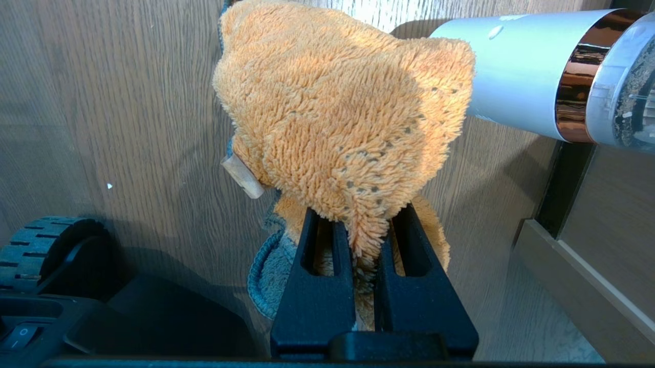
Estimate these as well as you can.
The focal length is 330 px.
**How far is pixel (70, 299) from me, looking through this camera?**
around 30.6 cm

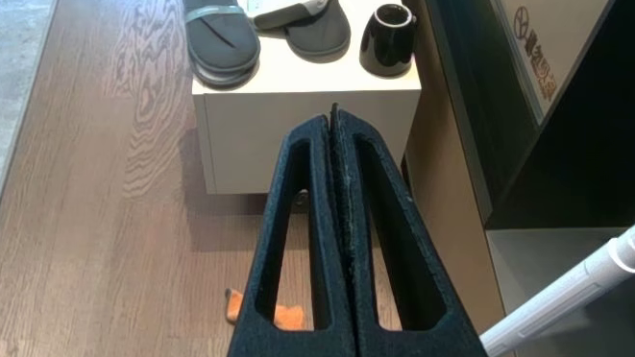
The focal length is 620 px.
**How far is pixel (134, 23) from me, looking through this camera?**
around 165.3 cm

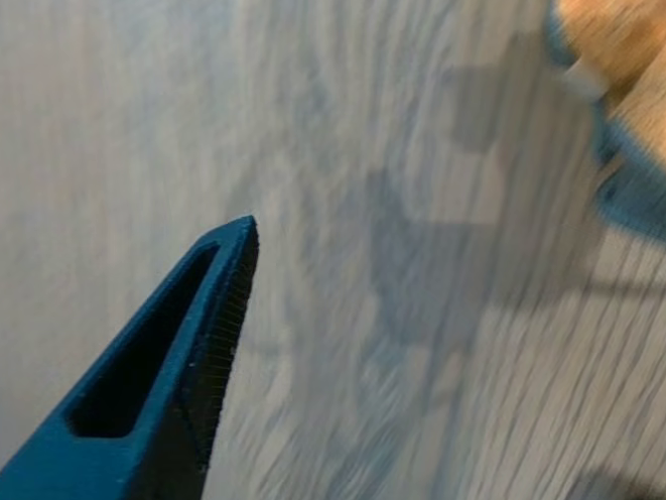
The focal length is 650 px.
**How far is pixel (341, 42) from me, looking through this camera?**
around 22.6 cm

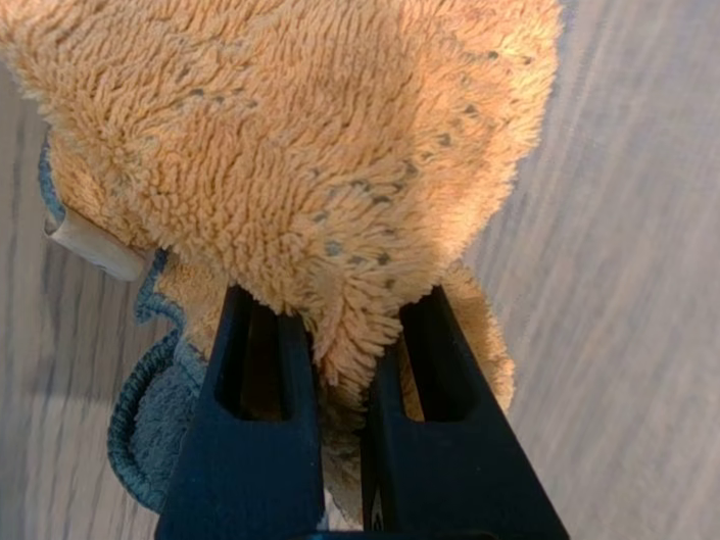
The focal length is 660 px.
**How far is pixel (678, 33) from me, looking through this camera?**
around 20.9 cm

